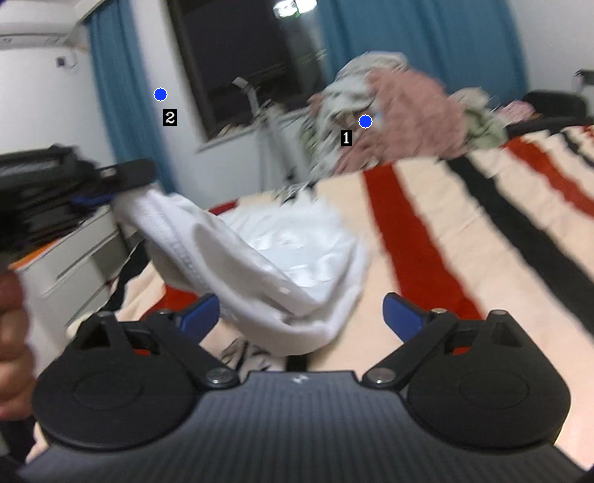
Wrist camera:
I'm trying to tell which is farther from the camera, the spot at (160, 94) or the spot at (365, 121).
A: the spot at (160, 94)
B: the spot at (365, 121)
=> A
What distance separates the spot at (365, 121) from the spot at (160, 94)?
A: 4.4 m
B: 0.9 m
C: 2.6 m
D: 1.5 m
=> D
